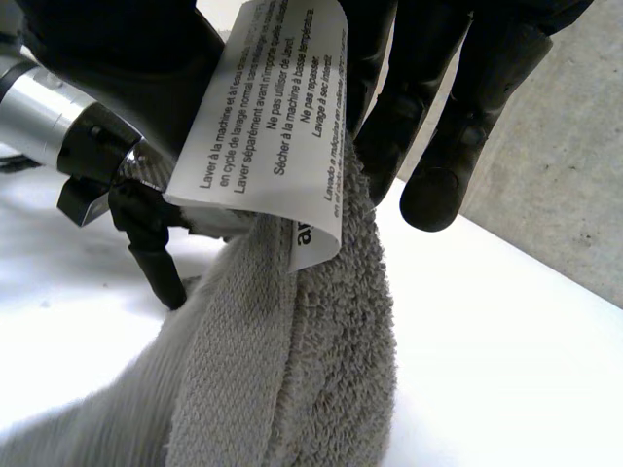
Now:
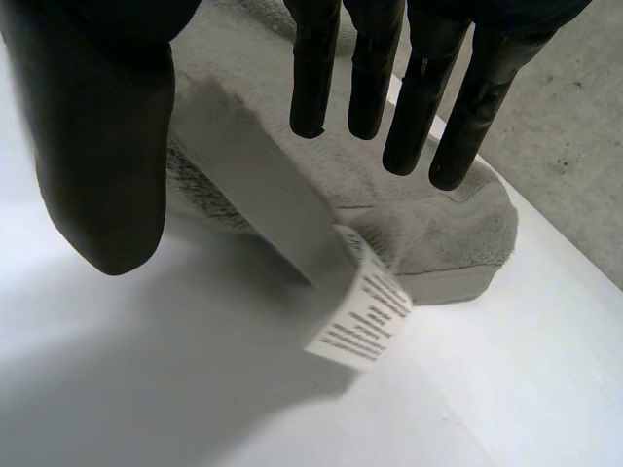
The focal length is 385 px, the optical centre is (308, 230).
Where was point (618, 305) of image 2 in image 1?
out of view
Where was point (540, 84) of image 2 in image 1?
[540, 173]
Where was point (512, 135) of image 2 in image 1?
[531, 220]
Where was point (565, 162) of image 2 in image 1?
[587, 236]
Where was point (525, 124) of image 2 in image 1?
[538, 208]
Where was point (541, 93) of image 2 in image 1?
[544, 181]
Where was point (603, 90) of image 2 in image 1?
[596, 169]
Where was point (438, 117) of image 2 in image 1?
[461, 216]
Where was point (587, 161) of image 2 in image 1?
[608, 231]
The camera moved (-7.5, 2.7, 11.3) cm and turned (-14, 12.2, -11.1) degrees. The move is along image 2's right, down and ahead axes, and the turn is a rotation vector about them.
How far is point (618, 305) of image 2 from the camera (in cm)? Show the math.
In image 1: out of view, so can't triangulate
Depth by eye ≈ 49.3 cm
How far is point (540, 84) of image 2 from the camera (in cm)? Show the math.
In image 1: (540, 173)
Lens distortion: small
With the camera's turn undone = (540, 173) rotated by (14, -12.2, 11.1) degrees = (463, 120)
Shift in x = 463 - 540 = -77 px
Pixels from centre = 463 - 308 = 155 px
Depth = (focal length · move right - pixels from centre · move ahead) / shift = (385 · (-7.5) - 155 · 11.3) / (-77) = (-2887.5 - 1751.5) / (-77) = -4639 / (-77) = 60.2 cm
